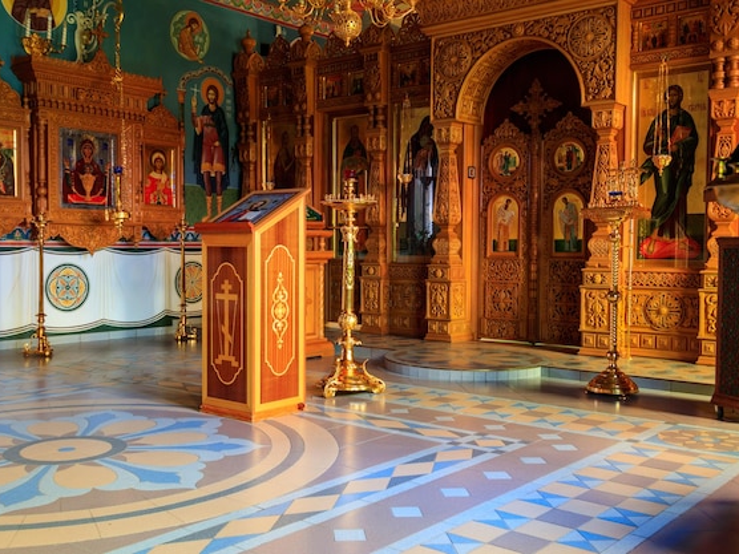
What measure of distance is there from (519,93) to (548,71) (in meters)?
0.42

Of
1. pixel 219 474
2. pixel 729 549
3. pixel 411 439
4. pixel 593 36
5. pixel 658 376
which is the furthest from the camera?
pixel 593 36

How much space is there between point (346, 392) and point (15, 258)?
494cm

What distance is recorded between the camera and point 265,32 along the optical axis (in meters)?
12.0

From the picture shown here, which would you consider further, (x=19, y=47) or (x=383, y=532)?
(x=19, y=47)

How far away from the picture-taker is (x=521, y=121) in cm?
933

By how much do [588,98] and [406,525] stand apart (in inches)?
232

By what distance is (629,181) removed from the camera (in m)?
7.24

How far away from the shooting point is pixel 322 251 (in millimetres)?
8603

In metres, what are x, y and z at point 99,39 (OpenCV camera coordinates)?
(-3.32, -2.92, 9.88)

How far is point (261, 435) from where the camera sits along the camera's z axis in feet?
16.5

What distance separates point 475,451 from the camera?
4.71 meters

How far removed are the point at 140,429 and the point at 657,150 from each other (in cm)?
570

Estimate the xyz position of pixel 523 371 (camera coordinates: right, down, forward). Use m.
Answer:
(1.41, 0.87, 7.46)

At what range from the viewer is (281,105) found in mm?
11303

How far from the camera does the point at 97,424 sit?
529cm

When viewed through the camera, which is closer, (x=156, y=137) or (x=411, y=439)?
(x=411, y=439)

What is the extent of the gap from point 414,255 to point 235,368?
15.8 feet

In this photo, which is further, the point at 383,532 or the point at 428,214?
the point at 428,214

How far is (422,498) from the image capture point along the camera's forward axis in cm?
380

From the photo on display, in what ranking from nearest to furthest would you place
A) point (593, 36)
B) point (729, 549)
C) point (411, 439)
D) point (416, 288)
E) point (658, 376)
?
point (729, 549)
point (411, 439)
point (658, 376)
point (593, 36)
point (416, 288)

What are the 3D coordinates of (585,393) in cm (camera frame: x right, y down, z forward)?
(176, 95, 662)

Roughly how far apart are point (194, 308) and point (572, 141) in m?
5.55
